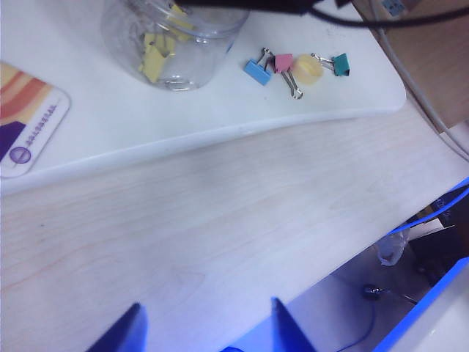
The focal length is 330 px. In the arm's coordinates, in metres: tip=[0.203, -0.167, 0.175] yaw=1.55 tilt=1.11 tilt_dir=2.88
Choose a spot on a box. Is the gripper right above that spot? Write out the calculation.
Box: pixel (125, 37)
Going straight down, the gripper lands at: (113, 350)
Offset right in the picture ≈ -0.047 m (measured parallel to the ground, though from here the point appears right of the landing spot)
Offset up in the picture ≈ 0.215 m
Picture right, in the arm's axes = (cos(yaw), sin(yaw)) = (cos(1.55), sin(1.55)) = (0.021, 1.000)
Picture up, in the arm's axes = (-sin(yaw), cos(yaw)) = (-1.000, 0.021)
Move = offset right × picture right + offset up × picture up = -0.047 × (0.021, 1.000) + 0.215 × (-1.000, 0.021) = (-0.216, -0.042) m
Target = tip + move = (0.203, -0.167) + (-0.216, -0.042) = (-0.013, -0.209) m
Length of the move = √((-0.216)² + (-0.042)²) = 0.220 m
Lined up (within 0.02 m)? 0.220 ≥ 0.02, so no
